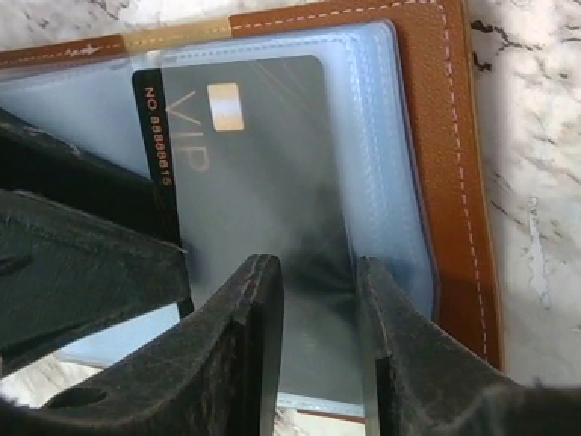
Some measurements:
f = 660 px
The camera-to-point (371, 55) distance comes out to 12.8cm.
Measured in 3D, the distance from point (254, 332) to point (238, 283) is 1.7cm.
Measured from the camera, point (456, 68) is 12.3cm away.
